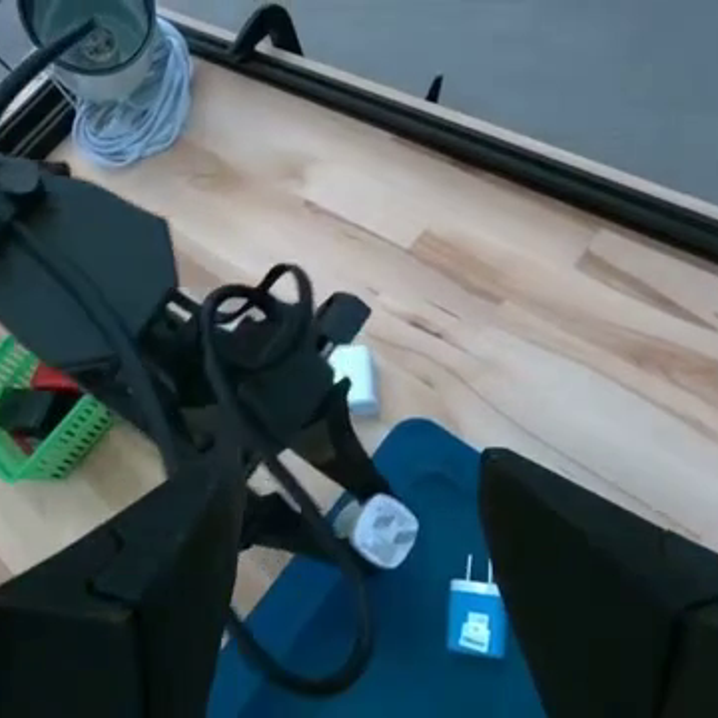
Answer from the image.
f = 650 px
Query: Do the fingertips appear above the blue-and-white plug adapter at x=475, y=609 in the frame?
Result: yes
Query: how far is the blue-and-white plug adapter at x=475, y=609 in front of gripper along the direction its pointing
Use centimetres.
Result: 20.2 cm
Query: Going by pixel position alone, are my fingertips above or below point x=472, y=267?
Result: below
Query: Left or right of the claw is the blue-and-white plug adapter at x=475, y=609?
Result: right
